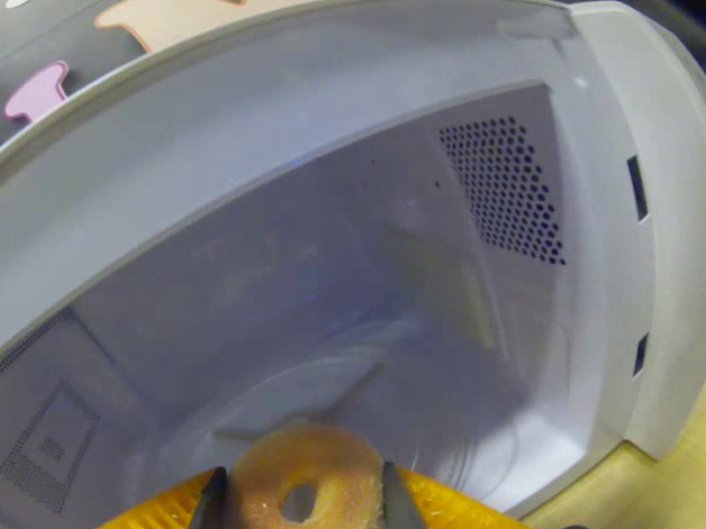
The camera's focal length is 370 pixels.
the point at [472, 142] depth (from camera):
11.9 cm
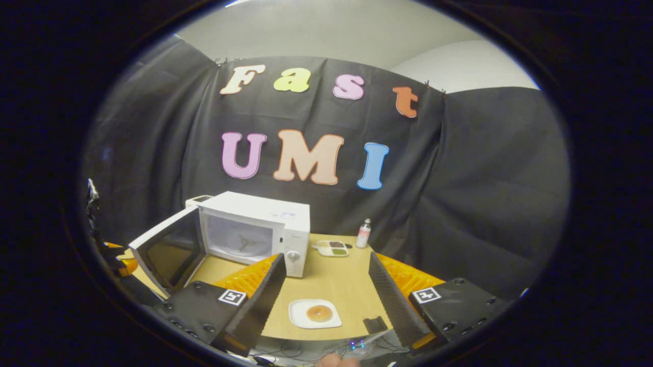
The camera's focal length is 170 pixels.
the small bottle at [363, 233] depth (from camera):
85.7 cm
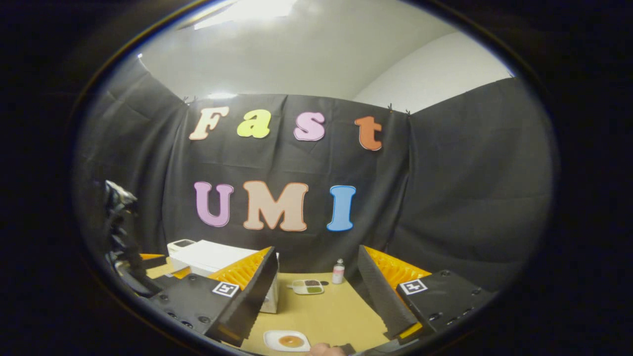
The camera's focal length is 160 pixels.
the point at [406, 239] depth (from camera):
86.2 cm
